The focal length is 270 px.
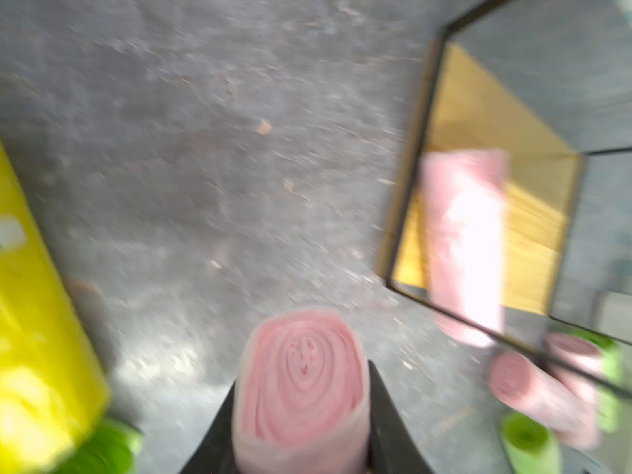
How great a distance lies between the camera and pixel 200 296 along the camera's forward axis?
170mm

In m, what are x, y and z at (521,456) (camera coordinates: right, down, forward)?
(0.249, 0.248, 0.339)

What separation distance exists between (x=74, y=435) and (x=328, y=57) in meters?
0.247

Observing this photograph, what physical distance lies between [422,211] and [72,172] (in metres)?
0.238

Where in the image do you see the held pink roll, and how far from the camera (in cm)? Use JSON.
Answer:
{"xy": [299, 390], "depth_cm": 7.2}

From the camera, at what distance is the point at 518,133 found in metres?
0.294

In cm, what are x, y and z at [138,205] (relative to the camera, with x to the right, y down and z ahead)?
(-10.2, -1.7, 14.8)

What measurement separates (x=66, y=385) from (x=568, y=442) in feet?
1.833

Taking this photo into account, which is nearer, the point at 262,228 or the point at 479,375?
the point at 262,228

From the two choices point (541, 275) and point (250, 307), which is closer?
point (250, 307)

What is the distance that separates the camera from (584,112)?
37.6 centimetres

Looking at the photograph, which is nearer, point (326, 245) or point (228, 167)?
point (228, 167)

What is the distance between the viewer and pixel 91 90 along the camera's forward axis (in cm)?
13.1

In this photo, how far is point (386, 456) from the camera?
62 millimetres

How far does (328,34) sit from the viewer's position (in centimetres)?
18.9

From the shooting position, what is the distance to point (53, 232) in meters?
0.131

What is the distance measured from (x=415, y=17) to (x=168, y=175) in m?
0.231

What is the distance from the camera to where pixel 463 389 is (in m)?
0.318
